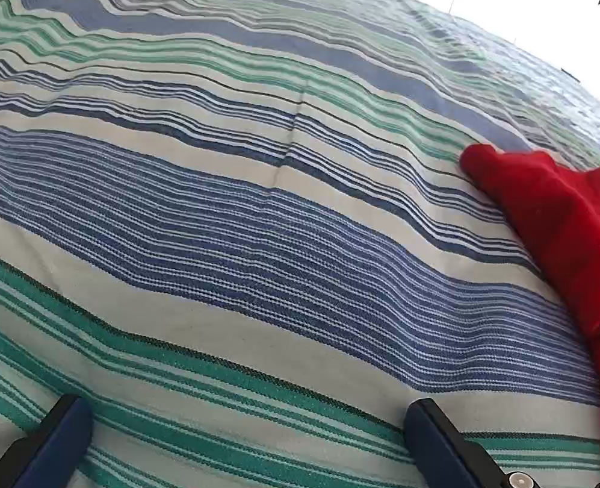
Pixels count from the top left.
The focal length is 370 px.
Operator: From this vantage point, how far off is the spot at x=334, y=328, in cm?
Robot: About 10.8cm from the camera.
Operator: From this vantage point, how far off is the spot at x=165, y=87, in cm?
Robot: About 18.2cm from the camera.
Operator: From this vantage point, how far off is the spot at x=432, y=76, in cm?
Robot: About 32.6cm from the camera.
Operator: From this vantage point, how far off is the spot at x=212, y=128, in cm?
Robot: About 16.3cm from the camera.
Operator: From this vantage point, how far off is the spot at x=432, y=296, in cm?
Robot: About 12.8cm from the camera.
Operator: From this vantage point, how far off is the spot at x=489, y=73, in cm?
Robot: About 48.1cm from the camera.
